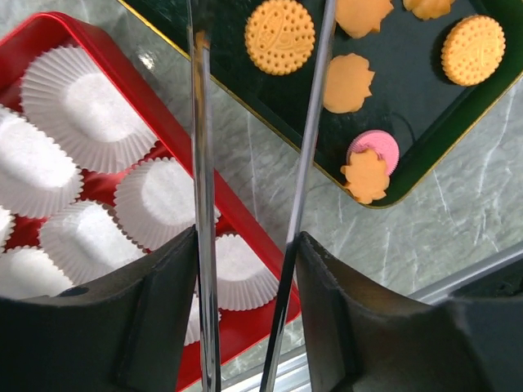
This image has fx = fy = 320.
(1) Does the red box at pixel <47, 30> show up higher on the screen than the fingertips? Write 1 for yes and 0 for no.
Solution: 1.
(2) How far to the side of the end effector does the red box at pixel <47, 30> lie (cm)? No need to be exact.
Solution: 11cm left.
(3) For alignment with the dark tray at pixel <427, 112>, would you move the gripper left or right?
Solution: Right.
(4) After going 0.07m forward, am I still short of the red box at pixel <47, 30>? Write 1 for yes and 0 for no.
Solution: 1
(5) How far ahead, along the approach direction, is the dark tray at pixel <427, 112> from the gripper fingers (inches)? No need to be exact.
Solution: 6in.
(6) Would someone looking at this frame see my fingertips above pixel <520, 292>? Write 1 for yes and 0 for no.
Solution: 1.
